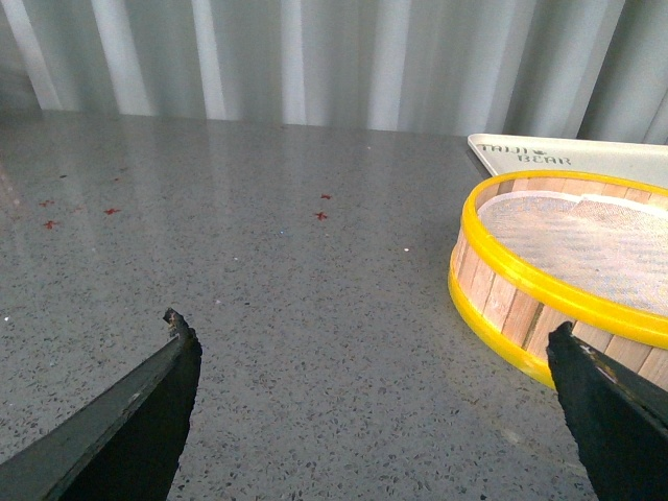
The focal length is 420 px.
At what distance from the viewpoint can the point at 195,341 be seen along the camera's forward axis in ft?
0.314

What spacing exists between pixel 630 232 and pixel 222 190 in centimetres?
40.1

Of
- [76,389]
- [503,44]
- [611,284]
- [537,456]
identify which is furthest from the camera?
[503,44]

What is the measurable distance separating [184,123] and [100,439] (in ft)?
2.375

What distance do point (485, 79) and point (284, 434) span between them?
0.628 metres

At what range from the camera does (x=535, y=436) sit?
21.5 centimetres

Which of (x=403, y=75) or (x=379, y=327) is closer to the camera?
(x=379, y=327)

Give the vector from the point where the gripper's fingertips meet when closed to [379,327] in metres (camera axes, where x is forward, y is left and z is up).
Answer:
(0.180, -0.022, -0.026)

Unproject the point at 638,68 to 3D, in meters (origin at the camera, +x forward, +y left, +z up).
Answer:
(0.628, -0.464, 0.287)

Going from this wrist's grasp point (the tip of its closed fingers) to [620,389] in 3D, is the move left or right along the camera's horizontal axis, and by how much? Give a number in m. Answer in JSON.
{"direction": "right", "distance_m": 0.045}

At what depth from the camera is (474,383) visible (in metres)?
0.243

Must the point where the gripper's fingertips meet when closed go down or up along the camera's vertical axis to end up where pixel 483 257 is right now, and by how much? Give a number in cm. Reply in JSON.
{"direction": "up", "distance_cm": 2.1}

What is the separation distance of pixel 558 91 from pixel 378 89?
11.12 inches

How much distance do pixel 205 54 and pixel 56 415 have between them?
0.598 metres

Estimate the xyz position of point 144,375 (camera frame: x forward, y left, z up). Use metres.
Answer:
(0.080, 0.036, -0.023)

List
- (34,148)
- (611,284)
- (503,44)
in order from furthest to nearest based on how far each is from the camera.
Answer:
1. (503,44)
2. (34,148)
3. (611,284)

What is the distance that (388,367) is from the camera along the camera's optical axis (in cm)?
25.0

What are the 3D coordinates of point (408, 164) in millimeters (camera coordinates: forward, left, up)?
(579, -105, 128)

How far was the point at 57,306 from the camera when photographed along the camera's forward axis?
28.4cm

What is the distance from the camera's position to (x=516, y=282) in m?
0.240

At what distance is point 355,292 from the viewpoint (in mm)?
314

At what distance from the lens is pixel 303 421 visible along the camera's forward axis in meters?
0.216

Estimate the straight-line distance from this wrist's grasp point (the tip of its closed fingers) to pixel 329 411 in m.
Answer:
0.135

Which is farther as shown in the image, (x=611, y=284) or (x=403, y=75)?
(x=403, y=75)

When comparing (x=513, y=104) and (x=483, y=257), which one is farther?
(x=513, y=104)

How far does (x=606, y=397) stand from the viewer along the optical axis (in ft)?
0.264

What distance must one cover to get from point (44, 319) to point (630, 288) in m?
0.399
